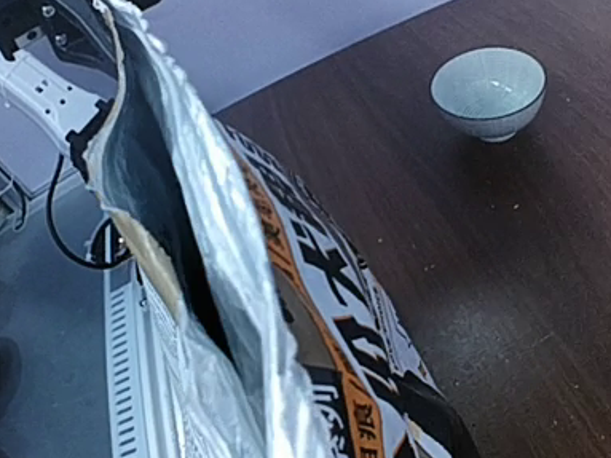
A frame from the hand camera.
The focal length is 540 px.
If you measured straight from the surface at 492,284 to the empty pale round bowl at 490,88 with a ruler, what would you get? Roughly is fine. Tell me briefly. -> That's roughly 212 mm.
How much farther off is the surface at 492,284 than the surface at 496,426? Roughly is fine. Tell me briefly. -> It's 72 mm farther away.
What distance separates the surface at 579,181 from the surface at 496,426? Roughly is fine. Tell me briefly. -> I'd say 233 mm.
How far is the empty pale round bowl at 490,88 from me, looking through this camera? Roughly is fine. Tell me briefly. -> That's 511 mm.
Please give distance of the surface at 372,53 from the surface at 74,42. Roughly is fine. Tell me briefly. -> About 496 mm, straight-line.
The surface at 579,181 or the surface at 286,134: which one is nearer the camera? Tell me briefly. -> Going with the surface at 579,181.
